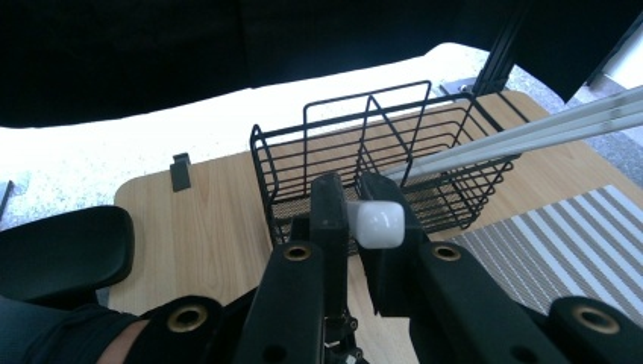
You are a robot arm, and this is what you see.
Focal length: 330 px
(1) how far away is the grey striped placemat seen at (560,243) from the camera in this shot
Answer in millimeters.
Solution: 347 millimeters
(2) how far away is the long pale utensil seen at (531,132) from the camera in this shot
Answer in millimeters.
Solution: 240 millimeters
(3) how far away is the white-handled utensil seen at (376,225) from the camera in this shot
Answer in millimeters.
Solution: 74 millimeters
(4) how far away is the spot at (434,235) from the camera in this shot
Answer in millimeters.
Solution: 353 millimeters
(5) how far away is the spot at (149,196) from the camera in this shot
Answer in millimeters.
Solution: 382 millimeters
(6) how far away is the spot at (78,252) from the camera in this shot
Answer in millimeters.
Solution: 314 millimeters
